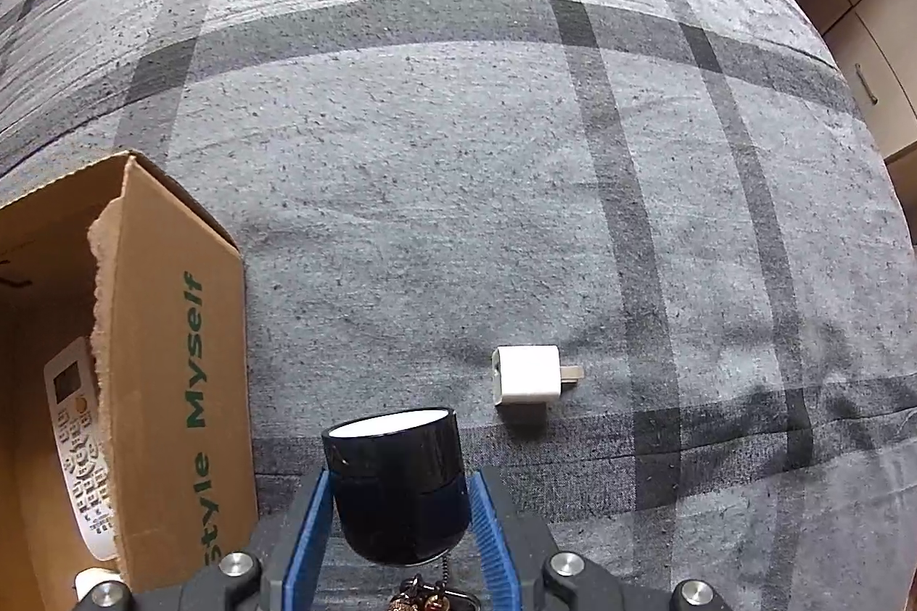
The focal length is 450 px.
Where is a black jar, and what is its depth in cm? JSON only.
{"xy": [397, 485], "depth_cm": 11.2}
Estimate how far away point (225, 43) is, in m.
0.249
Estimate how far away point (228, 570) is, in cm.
7.7
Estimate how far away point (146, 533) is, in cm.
12.6
